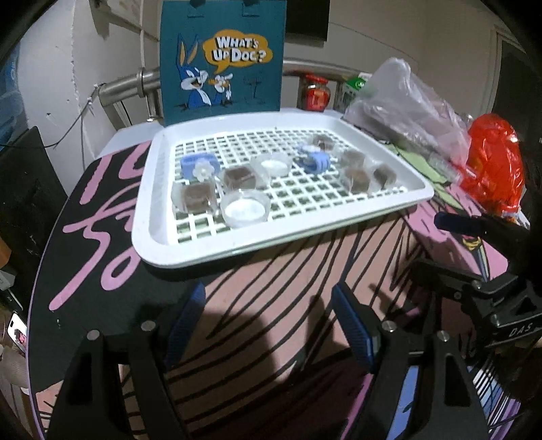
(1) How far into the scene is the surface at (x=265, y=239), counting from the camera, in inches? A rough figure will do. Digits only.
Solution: 5
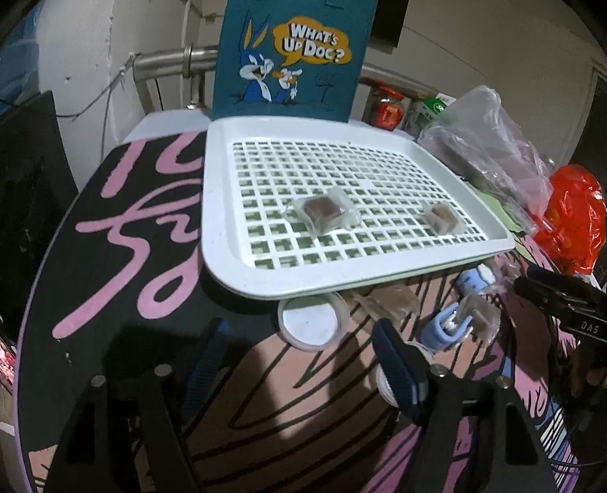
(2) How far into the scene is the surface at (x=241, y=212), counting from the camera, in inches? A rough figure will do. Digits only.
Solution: 7
